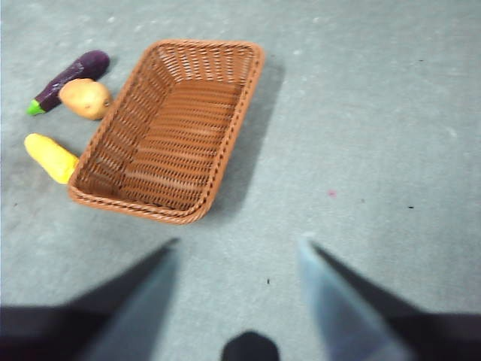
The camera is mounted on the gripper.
[request] What distance along the pointing axis separates the jaws from the brown wicker basket at (152, 163) (cm)? Tell me briefly.
[reply] Around 33.6 cm to go.
[request] Relative to the gripper, how far over to the left or right is the brown wicker basket at (152, 163) (cm)? Tell me briefly.
[reply] Should be 13.0 cm left.
[request] From the wrist camera, does the yellow corn cob at (57, 161) show up left or right of the gripper? Tell me briefly.
[reply] Left, judging by the image.
[request] If the end effector travels 50 cm straight along where it's pointed, does it stop short of the yellow corn cob at (57, 161)?
[reply] no
